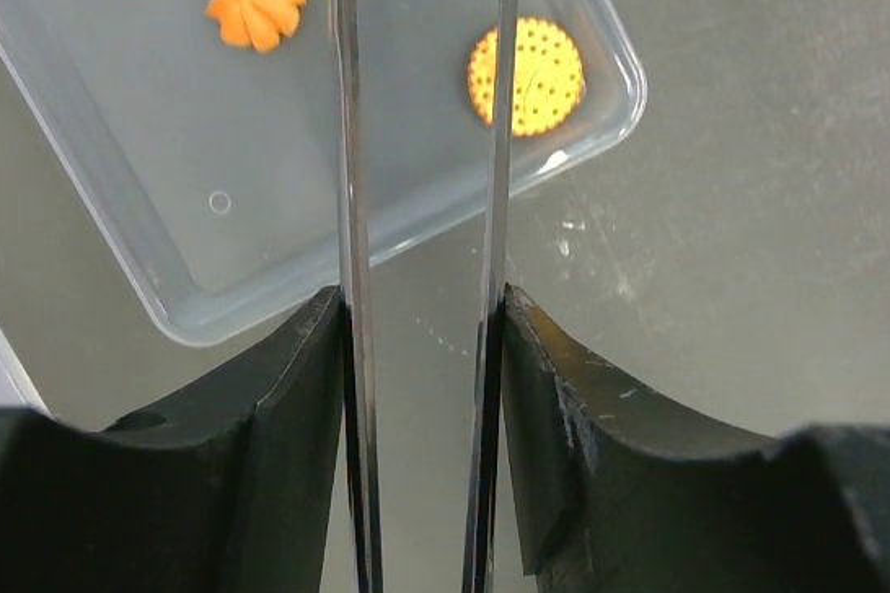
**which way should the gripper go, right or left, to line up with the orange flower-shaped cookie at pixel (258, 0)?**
Left

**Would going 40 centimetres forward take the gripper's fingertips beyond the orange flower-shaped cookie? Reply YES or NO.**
YES

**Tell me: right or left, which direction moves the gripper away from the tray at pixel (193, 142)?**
Right

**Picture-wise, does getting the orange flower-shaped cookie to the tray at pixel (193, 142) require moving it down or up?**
Down

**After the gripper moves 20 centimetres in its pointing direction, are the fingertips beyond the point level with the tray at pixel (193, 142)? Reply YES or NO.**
YES

